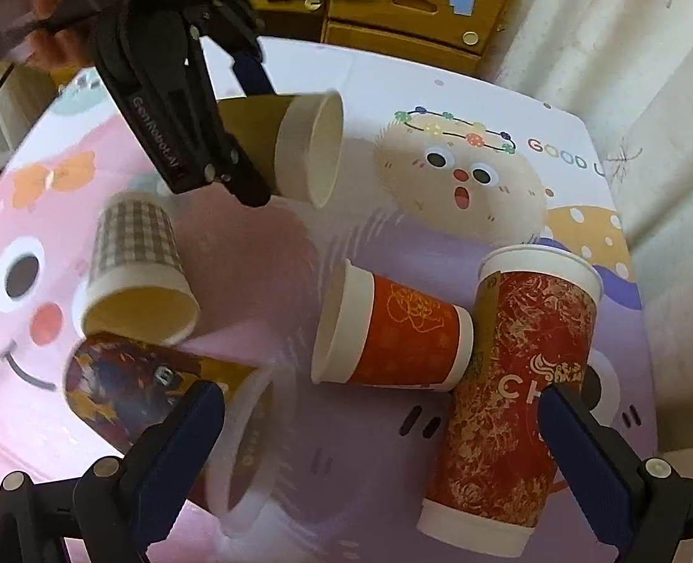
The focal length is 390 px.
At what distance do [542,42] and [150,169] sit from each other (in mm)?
668

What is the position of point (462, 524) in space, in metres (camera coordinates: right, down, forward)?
(0.059, 0.130, 0.168)

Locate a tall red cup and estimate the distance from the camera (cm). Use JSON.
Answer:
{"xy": [514, 383], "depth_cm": 19.4}

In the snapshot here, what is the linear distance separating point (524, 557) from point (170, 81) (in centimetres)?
36.5

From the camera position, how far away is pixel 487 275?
0.815 ft

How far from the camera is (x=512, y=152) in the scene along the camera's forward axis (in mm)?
405

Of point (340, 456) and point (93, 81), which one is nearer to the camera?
point (340, 456)

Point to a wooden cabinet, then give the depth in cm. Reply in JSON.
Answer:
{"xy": [427, 7], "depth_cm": 68.1}

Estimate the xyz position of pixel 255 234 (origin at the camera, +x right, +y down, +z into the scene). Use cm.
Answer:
(-7.5, -3.9, 30.8)

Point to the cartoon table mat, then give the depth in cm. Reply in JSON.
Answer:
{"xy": [464, 189], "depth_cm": 36.3}

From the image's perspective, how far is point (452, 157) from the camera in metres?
0.382

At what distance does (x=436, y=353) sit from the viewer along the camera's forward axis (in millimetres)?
217

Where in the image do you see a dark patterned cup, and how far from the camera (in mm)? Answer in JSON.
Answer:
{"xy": [145, 402], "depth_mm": 162}

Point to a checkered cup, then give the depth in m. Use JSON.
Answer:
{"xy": [138, 264], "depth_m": 0.206}

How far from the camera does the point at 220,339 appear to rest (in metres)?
0.265

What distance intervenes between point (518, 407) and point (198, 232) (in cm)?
26.9

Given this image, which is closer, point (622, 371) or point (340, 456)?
point (340, 456)

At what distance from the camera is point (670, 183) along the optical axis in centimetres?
30.5

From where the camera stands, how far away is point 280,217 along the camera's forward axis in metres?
0.319

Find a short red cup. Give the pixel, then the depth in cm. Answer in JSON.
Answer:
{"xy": [395, 333], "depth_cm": 21.0}

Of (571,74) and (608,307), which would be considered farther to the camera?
(571,74)

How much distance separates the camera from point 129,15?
98 millimetres

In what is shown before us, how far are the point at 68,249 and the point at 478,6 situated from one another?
0.873 metres
